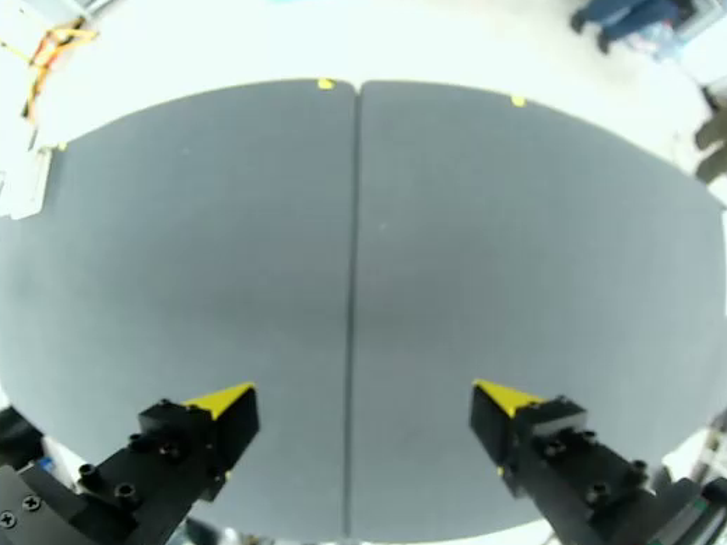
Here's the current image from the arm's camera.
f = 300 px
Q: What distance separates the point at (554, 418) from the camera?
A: ~2.6 in
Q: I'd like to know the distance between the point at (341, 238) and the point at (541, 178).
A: ~11.0 in
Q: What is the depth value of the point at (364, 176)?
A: ~13.1 in
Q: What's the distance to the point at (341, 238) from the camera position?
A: ~13.0 in
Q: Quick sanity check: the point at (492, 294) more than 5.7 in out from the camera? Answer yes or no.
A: yes
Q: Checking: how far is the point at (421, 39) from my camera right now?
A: ~13.7 in
